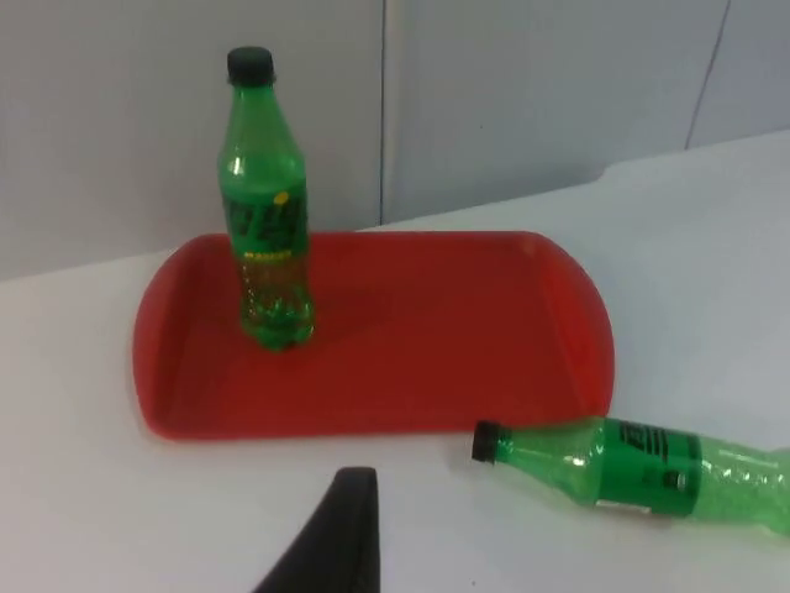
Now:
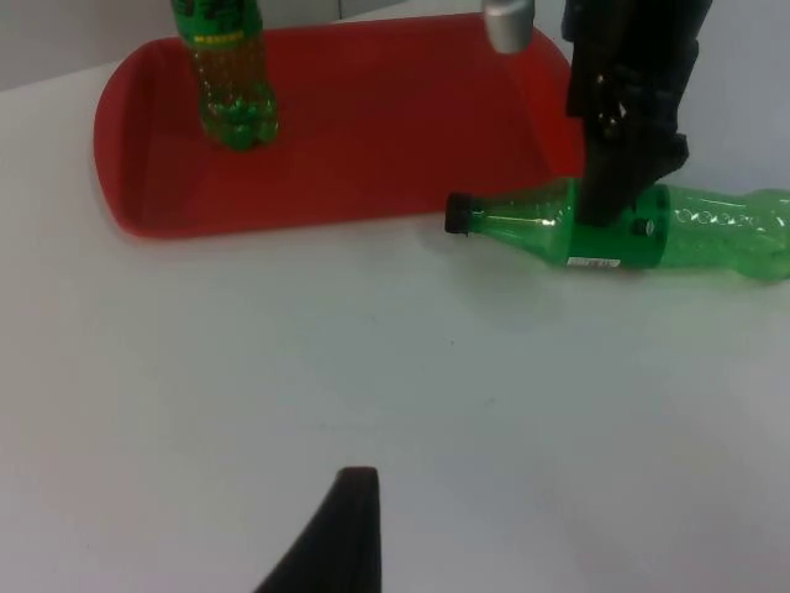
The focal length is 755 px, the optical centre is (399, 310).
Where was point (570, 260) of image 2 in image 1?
[600, 501]
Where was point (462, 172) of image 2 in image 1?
[490, 391]
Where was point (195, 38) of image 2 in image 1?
[245, 254]
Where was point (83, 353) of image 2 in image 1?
[93, 565]
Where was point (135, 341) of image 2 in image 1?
[147, 555]
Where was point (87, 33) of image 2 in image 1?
[141, 225]
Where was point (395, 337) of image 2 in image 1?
[415, 573]
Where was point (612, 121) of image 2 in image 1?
moved
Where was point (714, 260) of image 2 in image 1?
[746, 516]
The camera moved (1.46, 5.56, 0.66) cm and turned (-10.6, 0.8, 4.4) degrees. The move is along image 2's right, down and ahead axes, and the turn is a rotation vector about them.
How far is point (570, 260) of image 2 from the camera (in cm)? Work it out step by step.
In image 1: (600, 501)
Lens distortion: small
With the camera's turn undone = (600, 501) rotated by (10.6, -0.8, -4.4) degrees = (592, 342)
Disparity in y = 342 - 260 = 82 px
Pixels from centre = 342 - 310 = 32 px
Depth = (focal length * move down - pixels from centre * move ahead) / disparity = (755 * 5.56 - 32 * 0.66) / 82 = (4197.8 - 21.12) / 82 = 4176.68 / 82 = 50.9 cm
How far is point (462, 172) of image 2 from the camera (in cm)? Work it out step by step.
In image 1: (490, 391)
Lens distortion: small
With the camera's turn undone = (490, 391) rotated by (10.6, -0.8, -4.4) degrees = (480, 244)
Disparity in y = 244 - 172 = 72 px
Pixels from centre = 244 - 310 = -66 px
Depth = (focal length * move down - pixels from centre * move ahead) / disparity = (755 * 5.56 - (-66) * 0.66) / 72 = (4197.8 - (-43.56)) / 72 = 4241.36 / 72 = 58.9 cm
